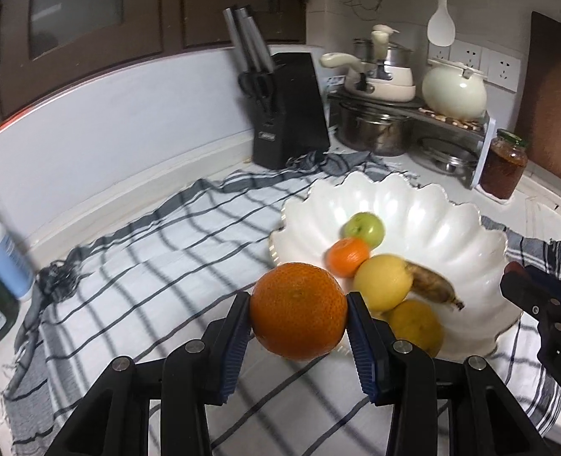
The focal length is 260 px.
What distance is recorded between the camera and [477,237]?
10.49 inches

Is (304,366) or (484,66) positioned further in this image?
(484,66)

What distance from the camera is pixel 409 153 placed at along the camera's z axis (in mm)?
586

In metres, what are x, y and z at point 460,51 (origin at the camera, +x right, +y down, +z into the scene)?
(0.441, -0.452, 0.417)

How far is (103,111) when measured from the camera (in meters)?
0.31

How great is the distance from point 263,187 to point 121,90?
12.07 inches

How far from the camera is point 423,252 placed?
1.012ft

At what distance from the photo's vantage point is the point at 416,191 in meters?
0.33

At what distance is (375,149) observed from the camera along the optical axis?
56.1cm

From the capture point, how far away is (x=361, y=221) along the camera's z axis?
29.4 cm

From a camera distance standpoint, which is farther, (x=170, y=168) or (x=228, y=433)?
(x=170, y=168)

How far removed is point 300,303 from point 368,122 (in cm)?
54.0

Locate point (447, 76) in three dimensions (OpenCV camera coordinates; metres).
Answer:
(0.340, -0.319, 0.386)

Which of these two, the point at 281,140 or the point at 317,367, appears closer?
the point at 317,367

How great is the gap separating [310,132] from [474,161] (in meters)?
0.38

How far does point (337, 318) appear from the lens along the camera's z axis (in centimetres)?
9.6

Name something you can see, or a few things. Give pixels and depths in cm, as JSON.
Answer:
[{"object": "cream kettle", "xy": [455, 89], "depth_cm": 38.7}, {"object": "checked cloth", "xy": [154, 249], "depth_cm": 34.0}, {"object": "white scalloped bowl", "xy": [440, 215], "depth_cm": 31.3}, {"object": "jar", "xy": [504, 163], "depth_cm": 37.3}, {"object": "brown banana", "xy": [434, 285], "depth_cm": 23.3}, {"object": "black knife block", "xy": [289, 110], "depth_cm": 43.5}]

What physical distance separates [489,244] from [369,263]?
0.592 ft
